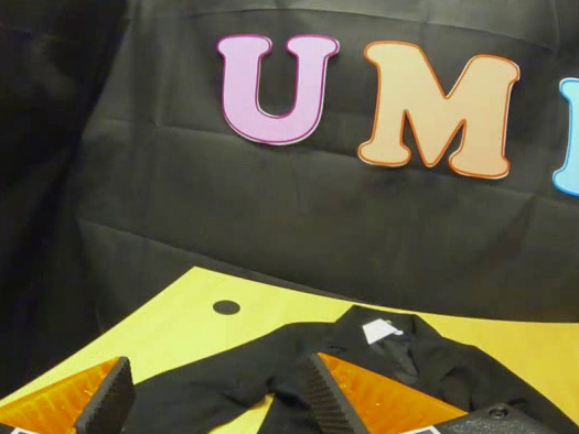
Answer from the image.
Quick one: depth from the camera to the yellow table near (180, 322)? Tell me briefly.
21.3 inches from the camera.
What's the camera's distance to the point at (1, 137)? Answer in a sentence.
It's roughly 20.8 inches from the lens.
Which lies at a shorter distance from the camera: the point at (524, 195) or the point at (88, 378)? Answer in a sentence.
The point at (88, 378) is nearer the lens.
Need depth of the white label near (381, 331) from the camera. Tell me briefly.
Depth: 22.2 inches.
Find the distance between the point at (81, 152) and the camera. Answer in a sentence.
I'd say 32.7 inches.
